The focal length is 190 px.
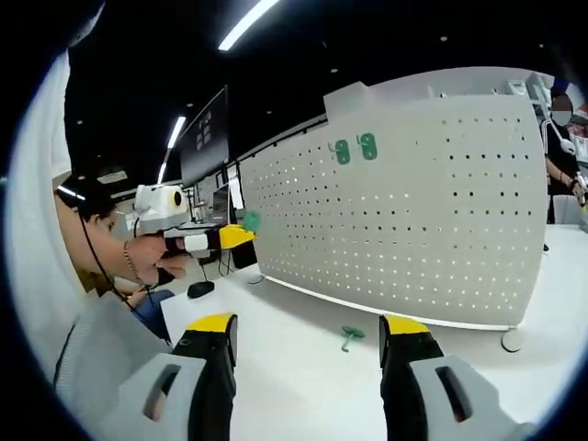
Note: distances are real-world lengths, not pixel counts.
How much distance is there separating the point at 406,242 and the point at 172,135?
3965mm

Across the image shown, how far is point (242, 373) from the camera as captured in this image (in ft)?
0.77

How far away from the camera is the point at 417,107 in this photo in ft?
0.69

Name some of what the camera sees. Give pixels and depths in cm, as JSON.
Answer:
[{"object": "white table", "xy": [302, 367], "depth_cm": 24.4}, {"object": "pegboard", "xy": [431, 220], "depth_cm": 24.6}]

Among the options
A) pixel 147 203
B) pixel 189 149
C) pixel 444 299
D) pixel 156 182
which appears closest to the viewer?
pixel 147 203

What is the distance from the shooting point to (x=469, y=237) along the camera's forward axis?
207 mm

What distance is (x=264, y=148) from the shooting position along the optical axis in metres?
4.52

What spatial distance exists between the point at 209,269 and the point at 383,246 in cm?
330.2

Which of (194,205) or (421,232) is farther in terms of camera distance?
(194,205)

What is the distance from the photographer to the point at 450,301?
0.785ft

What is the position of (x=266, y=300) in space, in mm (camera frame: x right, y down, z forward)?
(-99, 194, 472)

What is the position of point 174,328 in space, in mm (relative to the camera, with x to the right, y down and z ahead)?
(-321, 251, 347)

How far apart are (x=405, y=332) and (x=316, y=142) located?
1.167ft

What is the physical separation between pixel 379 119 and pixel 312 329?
39.1 cm

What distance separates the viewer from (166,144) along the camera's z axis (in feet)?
9.75

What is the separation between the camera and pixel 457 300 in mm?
229

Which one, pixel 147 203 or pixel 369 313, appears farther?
pixel 369 313

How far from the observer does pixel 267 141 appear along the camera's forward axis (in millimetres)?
4371
